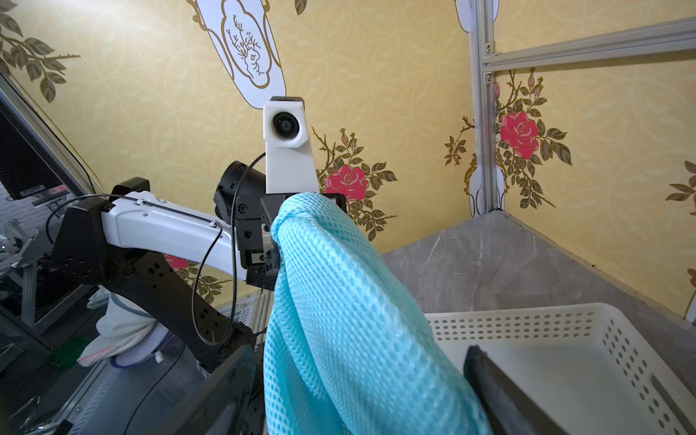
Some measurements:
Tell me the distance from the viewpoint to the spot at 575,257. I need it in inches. 22.0 inches
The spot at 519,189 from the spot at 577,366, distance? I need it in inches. 16.7 inches
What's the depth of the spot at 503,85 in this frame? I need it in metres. 0.617 metres
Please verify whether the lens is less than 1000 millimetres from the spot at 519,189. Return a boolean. true
